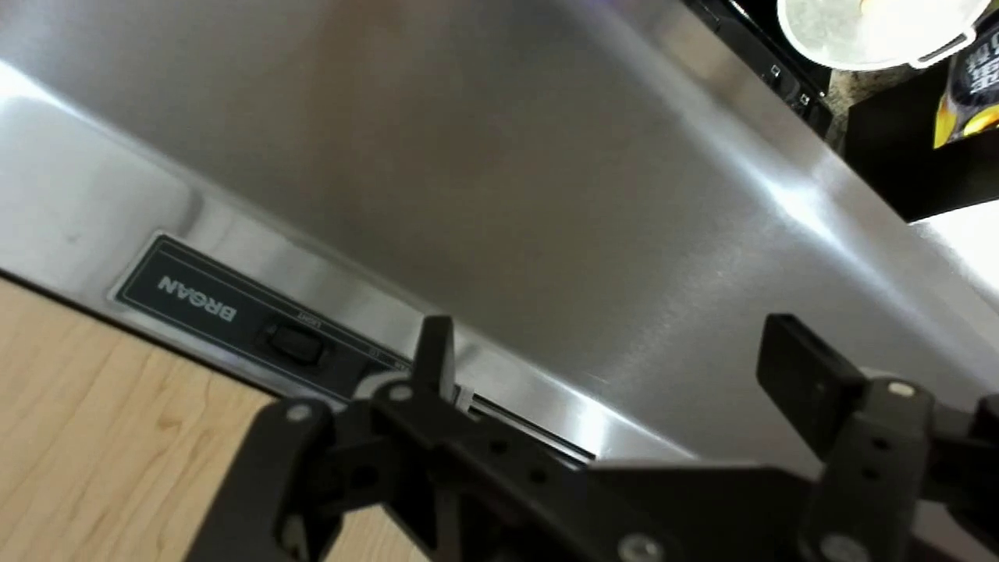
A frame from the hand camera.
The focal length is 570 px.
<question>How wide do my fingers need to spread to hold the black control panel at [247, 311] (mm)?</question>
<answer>Around 30 millimeters across.</answer>
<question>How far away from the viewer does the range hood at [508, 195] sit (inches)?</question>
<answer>Roughly 8.7 inches.</answer>
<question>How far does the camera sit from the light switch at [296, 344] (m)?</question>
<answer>It's roughly 0.241 meters from the lens.</answer>
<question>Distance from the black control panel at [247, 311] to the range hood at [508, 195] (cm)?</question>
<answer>Roughly 11.8 centimeters.</answer>
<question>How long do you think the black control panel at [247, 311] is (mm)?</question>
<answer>I'd put the black control panel at [247, 311] at 101 millimeters.</answer>
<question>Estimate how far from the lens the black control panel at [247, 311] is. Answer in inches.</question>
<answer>Roughly 9.3 inches.</answer>
